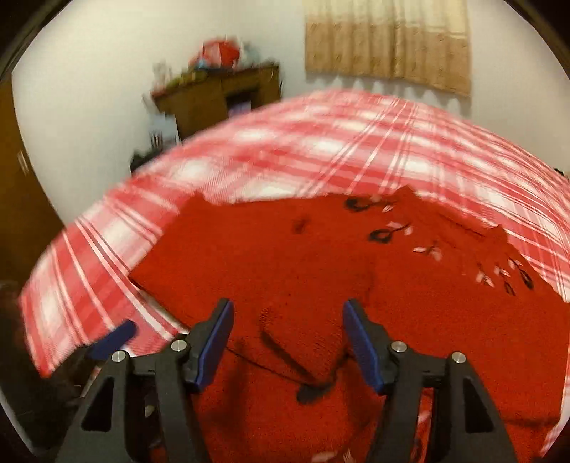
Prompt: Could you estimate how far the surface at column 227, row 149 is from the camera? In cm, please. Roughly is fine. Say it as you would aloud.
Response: thirty-seven centimetres

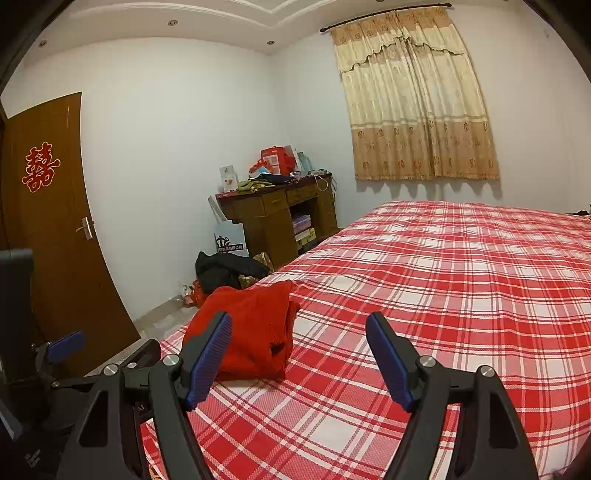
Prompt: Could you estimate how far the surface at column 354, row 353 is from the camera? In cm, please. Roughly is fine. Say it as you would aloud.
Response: thirty-two centimetres

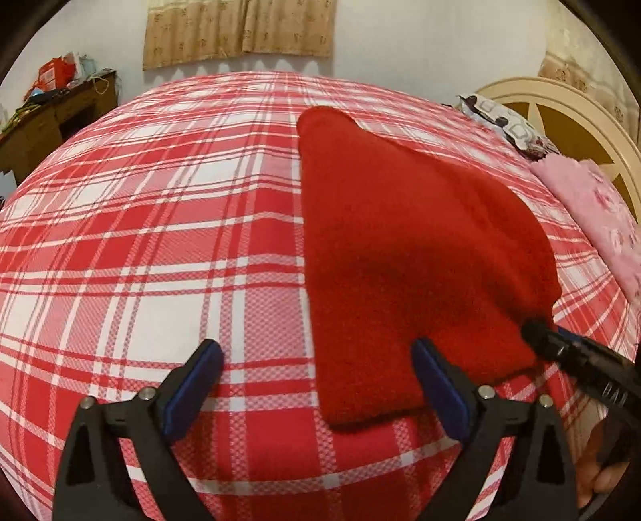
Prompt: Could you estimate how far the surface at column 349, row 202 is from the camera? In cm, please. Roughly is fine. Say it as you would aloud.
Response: thirteen centimetres

